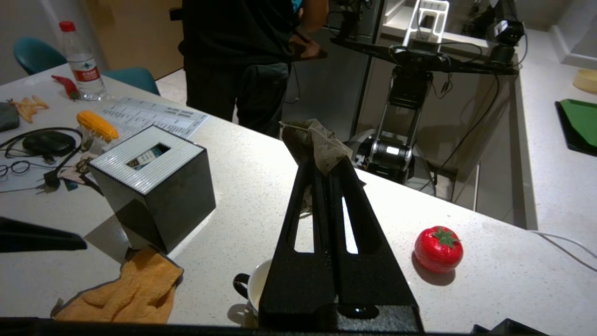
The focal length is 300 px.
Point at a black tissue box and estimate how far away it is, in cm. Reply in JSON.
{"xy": [154, 186], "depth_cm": 44.8}
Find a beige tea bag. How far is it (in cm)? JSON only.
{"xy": [317, 140], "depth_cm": 11.3}
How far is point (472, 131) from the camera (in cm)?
148.7
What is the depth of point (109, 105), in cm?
85.9
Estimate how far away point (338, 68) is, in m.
1.549
